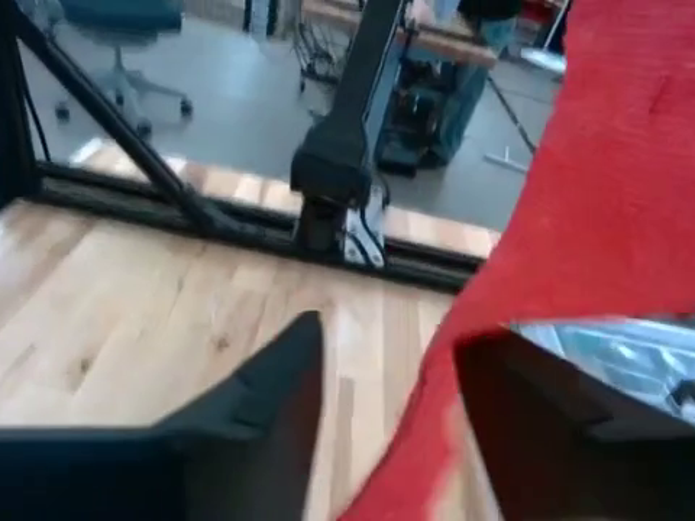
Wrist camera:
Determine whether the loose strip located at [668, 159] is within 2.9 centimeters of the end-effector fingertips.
Nope.
